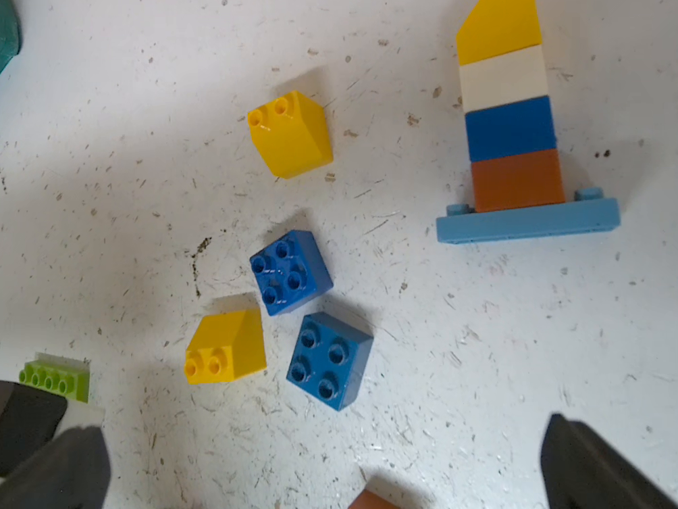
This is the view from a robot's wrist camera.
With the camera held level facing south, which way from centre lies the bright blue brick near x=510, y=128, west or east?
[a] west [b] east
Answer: [a] west
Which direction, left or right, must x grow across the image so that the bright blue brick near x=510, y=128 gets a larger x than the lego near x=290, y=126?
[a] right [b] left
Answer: [a] right
